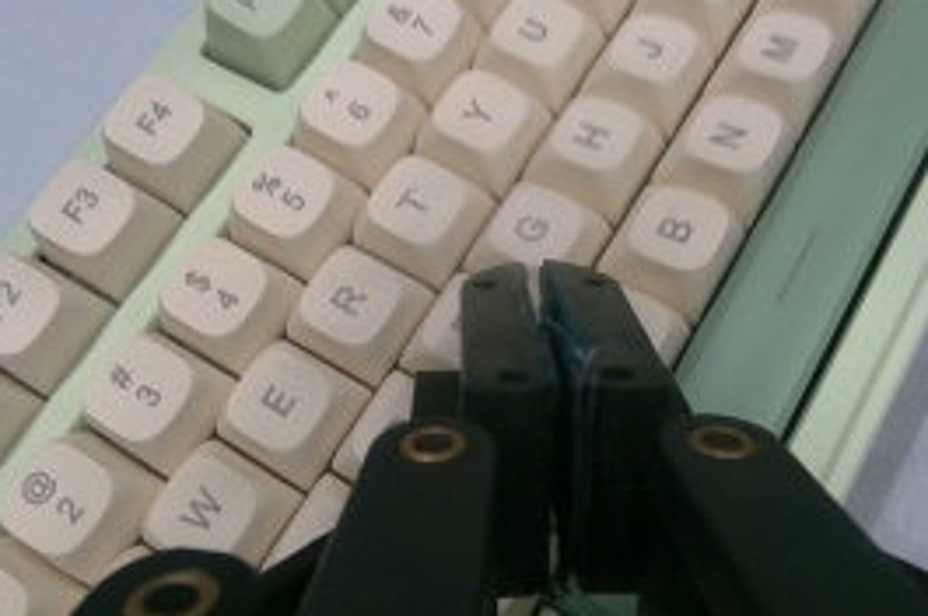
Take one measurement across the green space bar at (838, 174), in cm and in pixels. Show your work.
Physical span ≈ 1.6 cm
Opposite edges: (801, 155), (897, 205)
Apparent span = √((897 - 801)² + (205 - 155)²) = 108 px
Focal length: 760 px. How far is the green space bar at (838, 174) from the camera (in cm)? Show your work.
Distance from the camera = focal length × physical span / apparent span = 760 × 1.6 / 108 = 11.3 cm
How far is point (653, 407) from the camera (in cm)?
8.1
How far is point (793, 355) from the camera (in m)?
0.107
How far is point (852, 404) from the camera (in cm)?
11.1
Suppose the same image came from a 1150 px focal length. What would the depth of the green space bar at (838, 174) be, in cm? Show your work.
Distance from the camera = focal length × physical span / apparent span = 1150 × 1.6 / 108 = 17.0 cm
